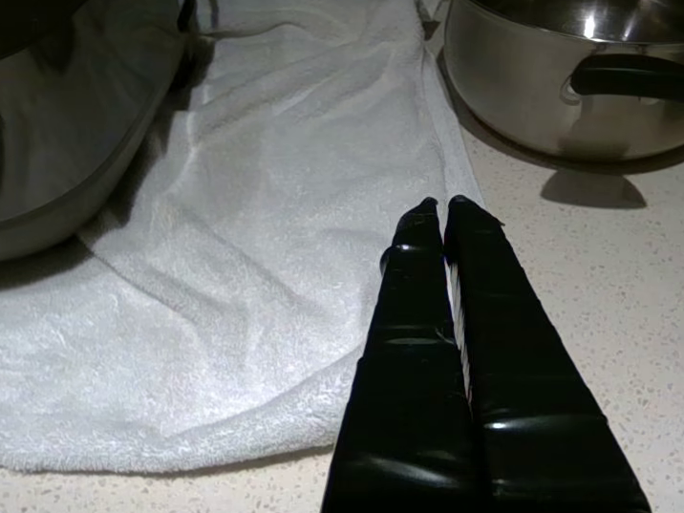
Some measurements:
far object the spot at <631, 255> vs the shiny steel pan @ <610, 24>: shiny steel pan @ <610, 24>
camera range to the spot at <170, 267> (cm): 40.0
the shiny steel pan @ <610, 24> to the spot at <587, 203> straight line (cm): 21.1
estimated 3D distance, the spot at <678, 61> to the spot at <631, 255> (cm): 12.4
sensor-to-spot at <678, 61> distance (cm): 35.5
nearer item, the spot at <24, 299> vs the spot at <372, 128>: spot at <24, 299>
